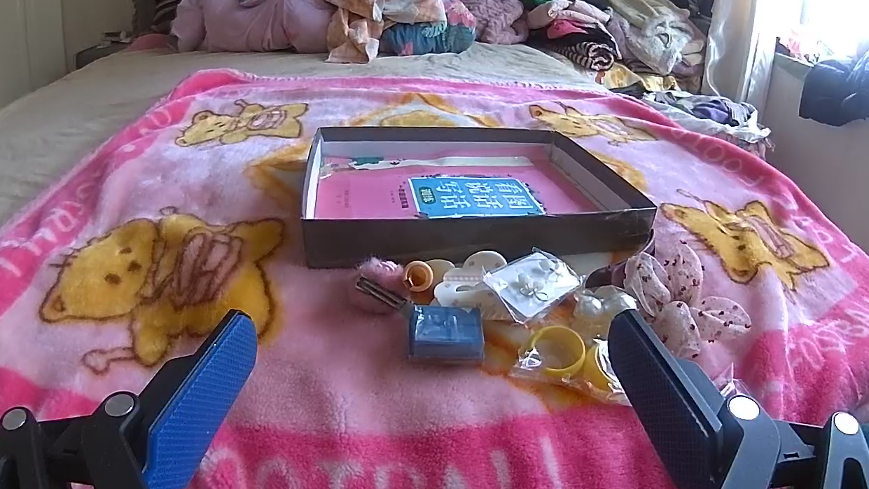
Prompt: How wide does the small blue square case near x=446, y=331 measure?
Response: 4.4 cm wide.

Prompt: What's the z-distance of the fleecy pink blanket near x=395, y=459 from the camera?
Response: Depth: 18.8 cm.

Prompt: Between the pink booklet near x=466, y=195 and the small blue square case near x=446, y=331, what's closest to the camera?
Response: The small blue square case.

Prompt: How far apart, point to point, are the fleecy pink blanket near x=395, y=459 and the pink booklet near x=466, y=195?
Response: About 27.8 cm apart.

